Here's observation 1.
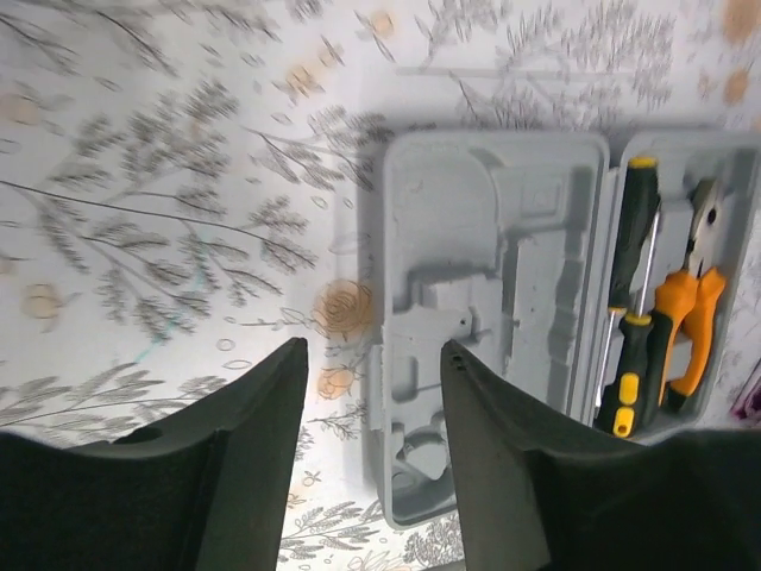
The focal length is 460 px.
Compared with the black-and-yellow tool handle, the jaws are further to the left in the image.
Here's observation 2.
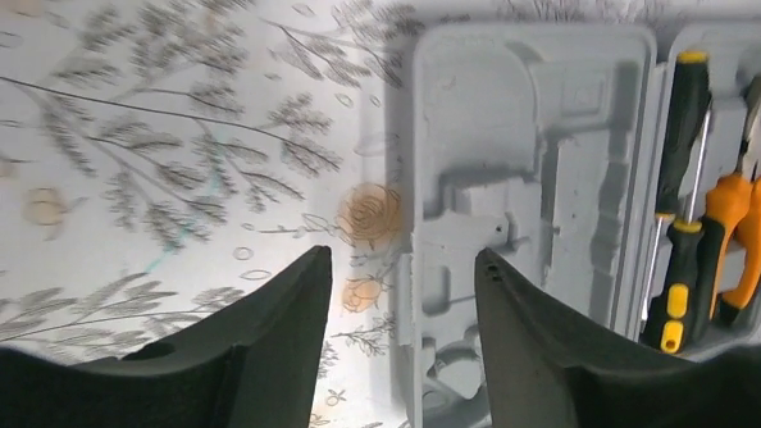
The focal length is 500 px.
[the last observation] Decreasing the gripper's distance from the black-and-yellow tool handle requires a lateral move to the right.
